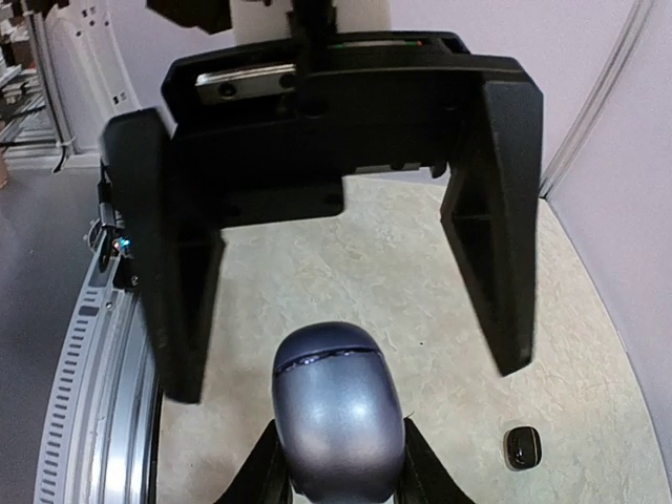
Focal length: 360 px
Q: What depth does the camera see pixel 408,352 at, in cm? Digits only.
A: 42
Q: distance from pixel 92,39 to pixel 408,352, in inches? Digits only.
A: 20
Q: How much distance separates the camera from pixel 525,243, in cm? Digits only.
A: 8
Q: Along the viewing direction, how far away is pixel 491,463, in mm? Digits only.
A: 337
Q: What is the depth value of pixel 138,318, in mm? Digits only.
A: 384
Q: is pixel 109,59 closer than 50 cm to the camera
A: Yep.
